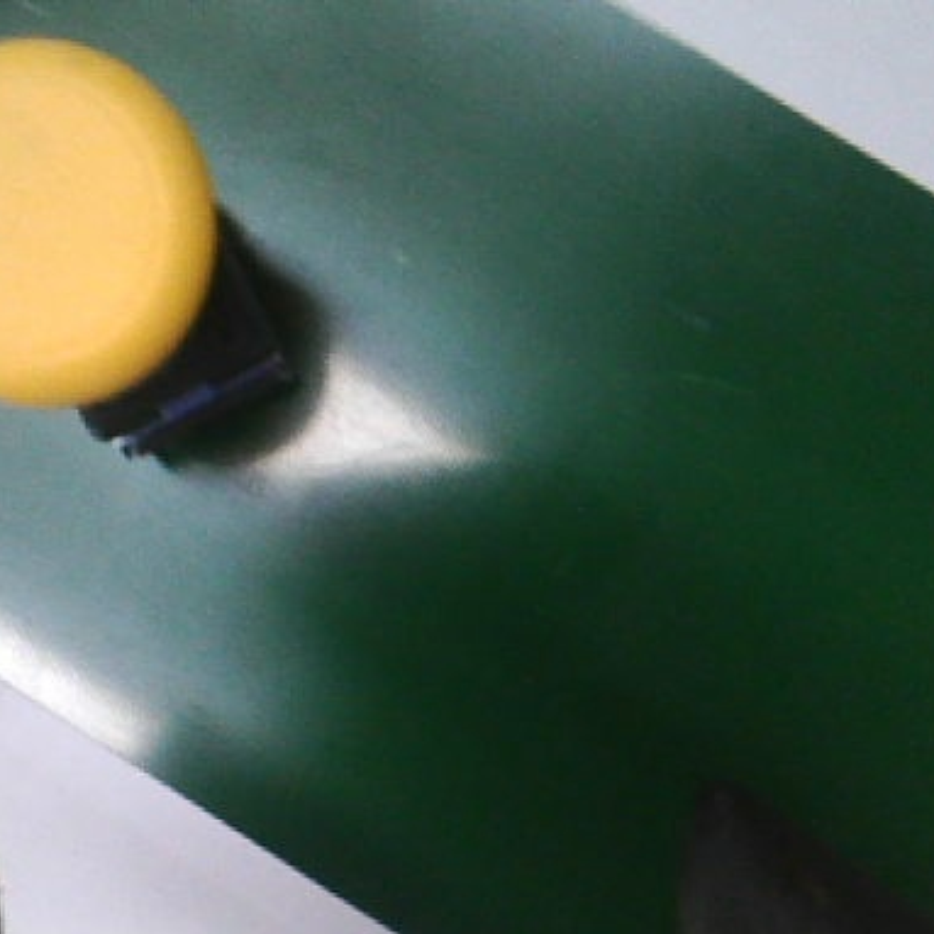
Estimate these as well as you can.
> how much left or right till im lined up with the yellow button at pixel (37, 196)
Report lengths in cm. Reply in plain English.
Lining my fingers up with the yellow button at pixel (37, 196) takes a sideways move of 3.5cm to the left.
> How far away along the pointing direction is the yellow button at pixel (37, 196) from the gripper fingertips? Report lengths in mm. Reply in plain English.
Along where the gripper points, the separation between its tips and the yellow button at pixel (37, 196) is 37mm.
